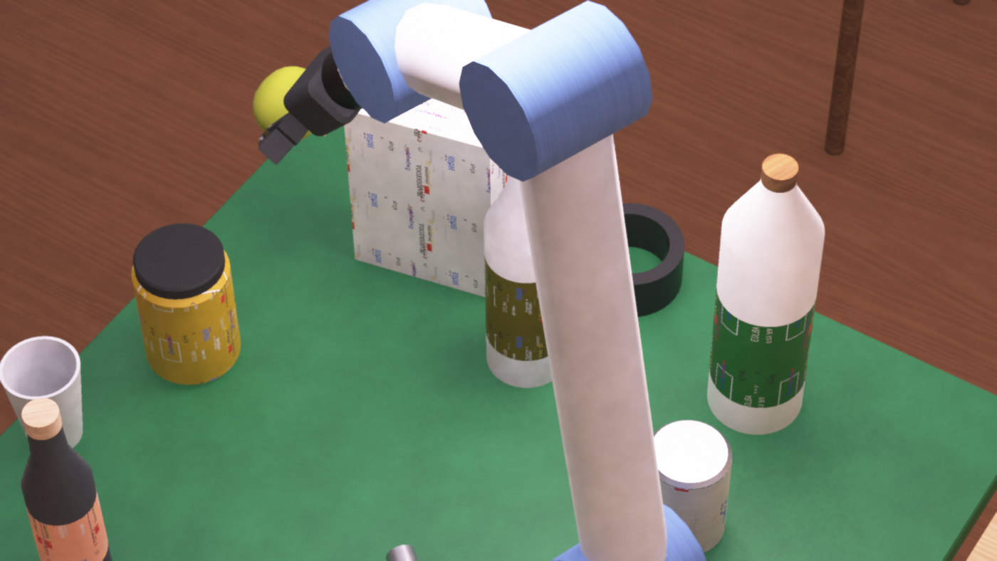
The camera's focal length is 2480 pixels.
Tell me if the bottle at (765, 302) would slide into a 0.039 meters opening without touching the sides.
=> no
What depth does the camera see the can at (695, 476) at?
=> That's 2.11 meters.
